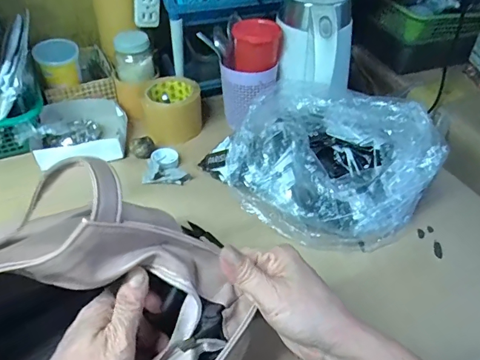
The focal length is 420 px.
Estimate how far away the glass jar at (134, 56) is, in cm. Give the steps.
Edge pixels: (134, 29), (134, 83)
Real size: about 9.2 cm
Size in pixels = 83 - 29 = 54 px
Distance = focal length * real size / size in pixels = 420 * 9.2 / 54 = 71.6 cm
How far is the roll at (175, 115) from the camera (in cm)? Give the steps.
Edge pixels: (171, 76), (171, 145)
Real size: about 11.9 cm
Size in pixels = 145 - 76 = 69 px
Distance = focal length * real size / size in pixels = 420 * 11.9 / 69 = 72.4 cm
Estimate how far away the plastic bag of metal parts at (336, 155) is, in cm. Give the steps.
Edge pixels: (225, 161), (445, 159)
Real size: about 29.6 cm
Size in pixels = sqrt((445 - 225)^2 + (161 - 159)^2) = 220 px
Distance = focal length * real size / size in pixels = 420 * 29.6 / 220 = 56.5 cm
